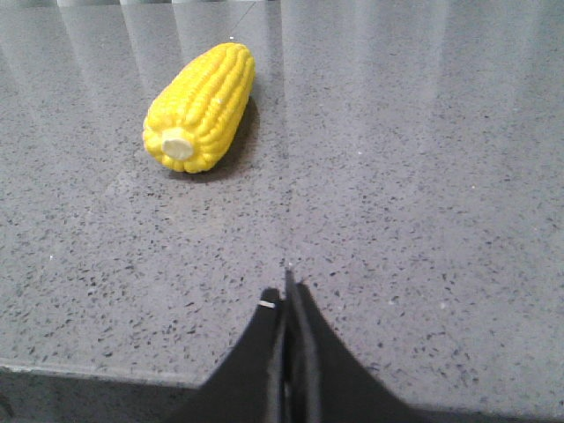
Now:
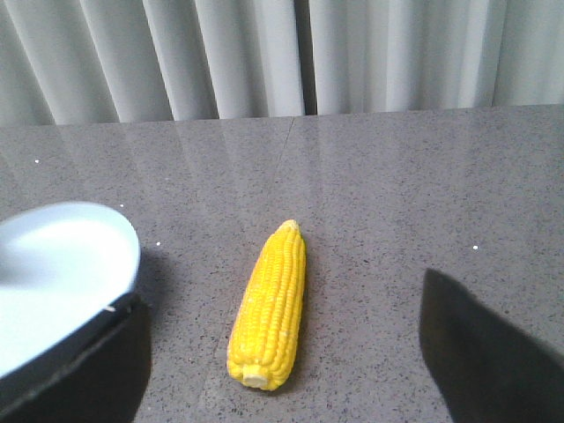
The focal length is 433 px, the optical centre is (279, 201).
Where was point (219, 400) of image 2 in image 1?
[133, 187]
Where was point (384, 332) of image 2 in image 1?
[343, 134]
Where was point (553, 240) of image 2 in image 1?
[537, 69]
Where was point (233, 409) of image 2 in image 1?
[150, 193]
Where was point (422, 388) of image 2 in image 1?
[386, 171]
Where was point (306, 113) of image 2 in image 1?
[269, 0]
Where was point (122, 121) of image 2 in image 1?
[60, 4]
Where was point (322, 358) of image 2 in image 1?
[266, 154]
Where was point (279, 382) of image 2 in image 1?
[209, 156]
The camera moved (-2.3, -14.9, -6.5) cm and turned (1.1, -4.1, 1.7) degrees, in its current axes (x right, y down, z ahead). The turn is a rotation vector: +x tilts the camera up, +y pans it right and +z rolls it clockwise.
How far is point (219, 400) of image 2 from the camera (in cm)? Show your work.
In image 1: (133, 187)
Lens distortion: small
With the camera's turn undone = (133, 187) rotated by (-1.1, 4.1, -1.7) degrees = (167, 199)
Parallax in y = 199 - 400 = -201 px
Pixels from centre = 199 - 201 = -2 px
Depth = (focal length · move down - pixels from centre · move ahead) / parallax = (433 · (-14.9) - (-2) · (-6.5)) / (-201) = (-6451.7 - 13) / (-201) = -6464.7 / (-201) = 32.2 cm
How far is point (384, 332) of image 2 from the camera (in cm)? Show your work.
In image 1: (343, 134)
Lens distortion: small
With the camera's turn undone = (343, 134) rotated by (-1.1, 4.1, -1.7) degrees = (373, 139)
Parallax in y = 139 - 332 = -193 px
Pixels from centre = 139 - 201 = -62 px
Depth = (focal length · move down - pixels from centre · move ahead) / parallax = (433 · (-14.9) - (-62) · (-6.5)) / (-193) = (-6451.7 - 403) / (-193) = -6854.7 / (-193) = 35.5 cm
